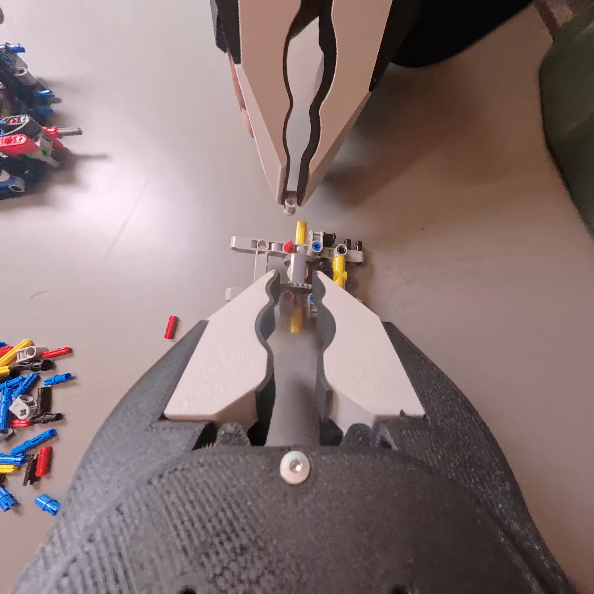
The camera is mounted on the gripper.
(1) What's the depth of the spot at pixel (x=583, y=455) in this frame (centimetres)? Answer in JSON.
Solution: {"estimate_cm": 15.2}
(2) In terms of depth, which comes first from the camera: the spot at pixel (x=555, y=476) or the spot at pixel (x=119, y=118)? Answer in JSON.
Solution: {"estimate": "spot at pixel (x=555, y=476)"}
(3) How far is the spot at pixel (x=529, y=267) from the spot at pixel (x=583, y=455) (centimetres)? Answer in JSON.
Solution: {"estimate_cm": 12.0}
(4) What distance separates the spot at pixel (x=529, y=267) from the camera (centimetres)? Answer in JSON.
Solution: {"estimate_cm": 17.5}
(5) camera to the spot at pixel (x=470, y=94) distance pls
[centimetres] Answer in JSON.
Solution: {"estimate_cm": 20.0}
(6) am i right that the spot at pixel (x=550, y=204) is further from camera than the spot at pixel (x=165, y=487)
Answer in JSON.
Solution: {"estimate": true}
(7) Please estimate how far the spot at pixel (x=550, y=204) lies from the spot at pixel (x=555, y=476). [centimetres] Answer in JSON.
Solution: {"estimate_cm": 18.2}
